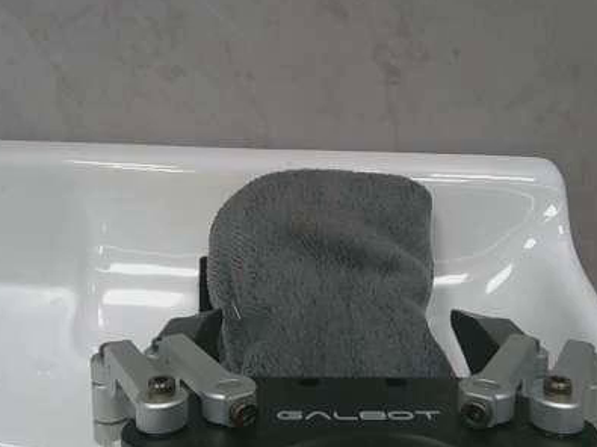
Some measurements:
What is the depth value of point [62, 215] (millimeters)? 266
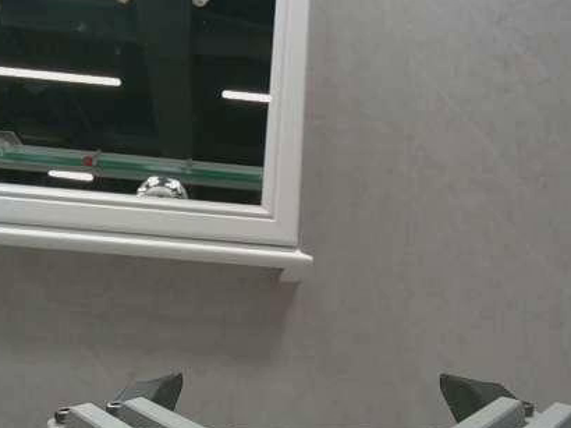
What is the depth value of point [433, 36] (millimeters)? 875
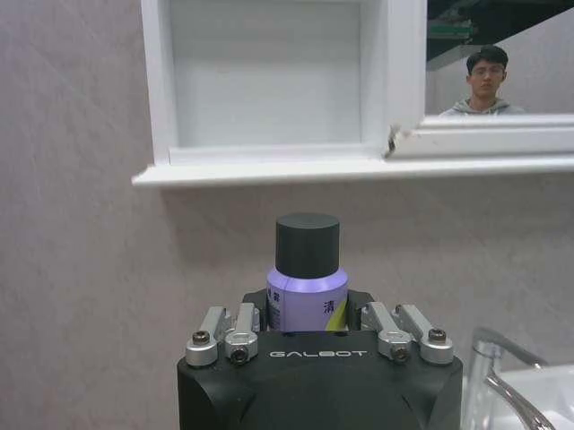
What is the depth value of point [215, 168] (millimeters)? 401
